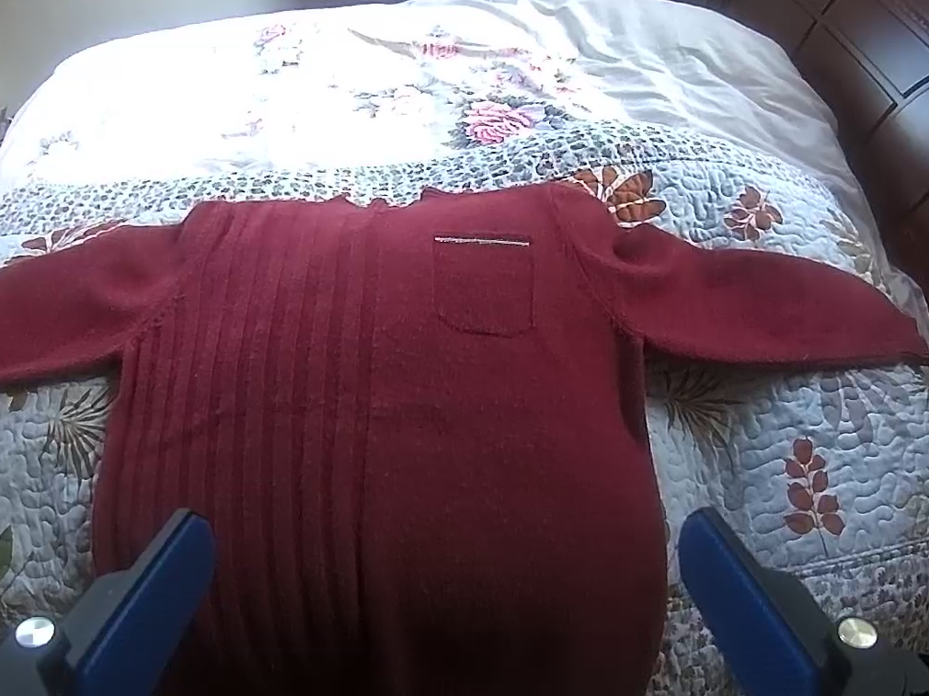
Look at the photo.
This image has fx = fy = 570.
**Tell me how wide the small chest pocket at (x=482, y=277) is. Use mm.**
89

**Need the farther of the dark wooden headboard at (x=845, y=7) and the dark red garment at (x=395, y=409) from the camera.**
dark wooden headboard

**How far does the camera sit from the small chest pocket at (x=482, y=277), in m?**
0.50

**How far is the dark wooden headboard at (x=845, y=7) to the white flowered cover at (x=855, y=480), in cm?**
114

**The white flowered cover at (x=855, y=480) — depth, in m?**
0.45

